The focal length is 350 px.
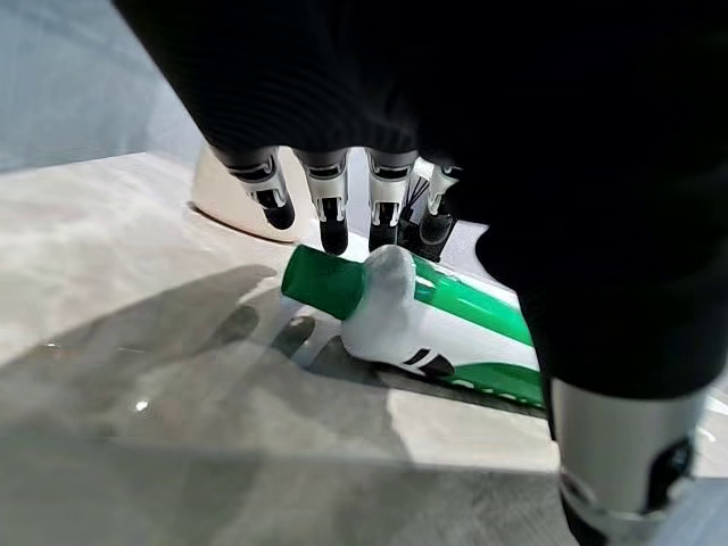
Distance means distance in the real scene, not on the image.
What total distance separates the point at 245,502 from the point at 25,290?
0.088m

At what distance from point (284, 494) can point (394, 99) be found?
0.086 metres

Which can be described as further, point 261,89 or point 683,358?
point 261,89

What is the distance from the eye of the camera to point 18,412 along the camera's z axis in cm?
7.0

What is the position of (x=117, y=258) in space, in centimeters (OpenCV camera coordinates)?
(-9.8, -1.3, 13.8)

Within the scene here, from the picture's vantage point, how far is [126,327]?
0.342 feet

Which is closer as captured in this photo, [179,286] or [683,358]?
[683,358]

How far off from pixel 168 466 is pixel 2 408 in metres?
0.033

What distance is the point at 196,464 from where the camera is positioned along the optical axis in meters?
0.077

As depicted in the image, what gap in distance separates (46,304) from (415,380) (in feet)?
0.387

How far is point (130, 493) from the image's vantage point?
0.069 meters

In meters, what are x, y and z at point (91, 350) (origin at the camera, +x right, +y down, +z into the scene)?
(-0.071, 0.015, 0.091)

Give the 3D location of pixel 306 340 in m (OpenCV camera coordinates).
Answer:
(-0.025, 0.018, 0.137)

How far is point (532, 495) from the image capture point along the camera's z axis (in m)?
0.119

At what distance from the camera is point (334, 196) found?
0.148 metres

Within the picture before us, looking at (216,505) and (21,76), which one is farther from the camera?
(21,76)

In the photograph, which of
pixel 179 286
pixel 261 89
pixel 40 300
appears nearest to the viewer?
pixel 261 89

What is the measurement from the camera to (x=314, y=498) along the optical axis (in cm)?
8.5

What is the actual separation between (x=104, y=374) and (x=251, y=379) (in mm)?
35

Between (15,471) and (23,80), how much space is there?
20.89 inches

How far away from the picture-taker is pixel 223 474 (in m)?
0.078

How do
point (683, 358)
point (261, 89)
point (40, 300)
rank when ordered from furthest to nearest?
point (40, 300) → point (261, 89) → point (683, 358)

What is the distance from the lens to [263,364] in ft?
0.373
